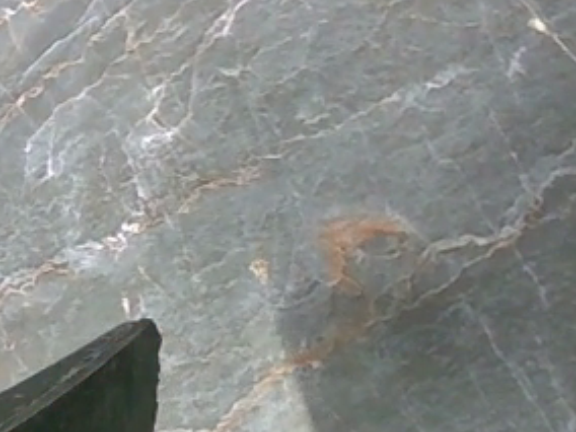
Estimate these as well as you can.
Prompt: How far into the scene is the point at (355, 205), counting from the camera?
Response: 17.2 centimetres.

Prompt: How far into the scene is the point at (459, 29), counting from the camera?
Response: 16.5 centimetres.

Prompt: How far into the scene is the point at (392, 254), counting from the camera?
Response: 16.8 centimetres.

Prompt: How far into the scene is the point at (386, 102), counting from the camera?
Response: 17.1 centimetres.

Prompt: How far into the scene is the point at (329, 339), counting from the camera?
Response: 17.3 centimetres.

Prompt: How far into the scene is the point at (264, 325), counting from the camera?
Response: 17.9 centimetres.

